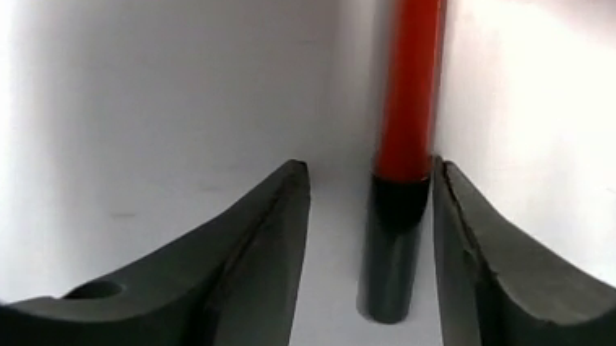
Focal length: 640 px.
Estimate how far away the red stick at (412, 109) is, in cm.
14.8
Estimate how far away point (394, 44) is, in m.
0.14
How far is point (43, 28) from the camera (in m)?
0.13
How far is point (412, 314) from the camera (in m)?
0.17
